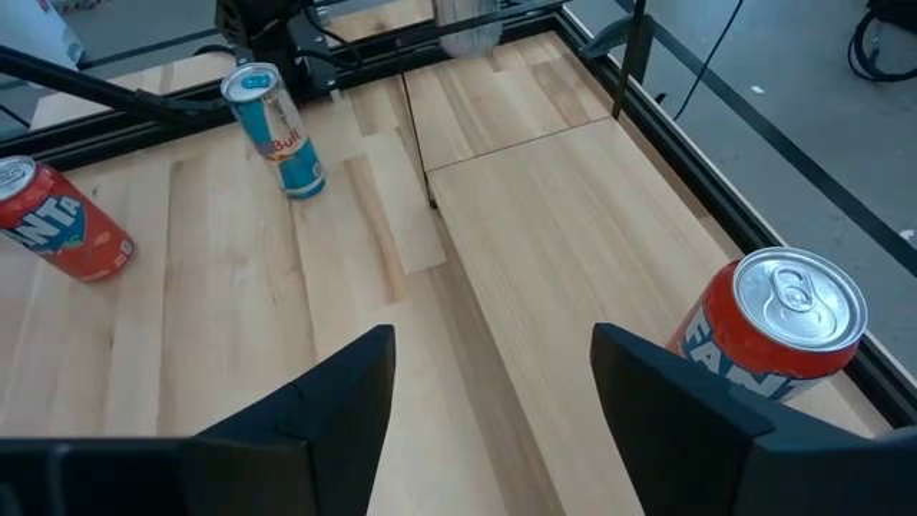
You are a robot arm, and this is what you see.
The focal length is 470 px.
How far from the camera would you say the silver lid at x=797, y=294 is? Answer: approx. 8.3 in
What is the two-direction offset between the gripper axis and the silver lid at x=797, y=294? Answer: right: 5.8 in / down: 1.3 in
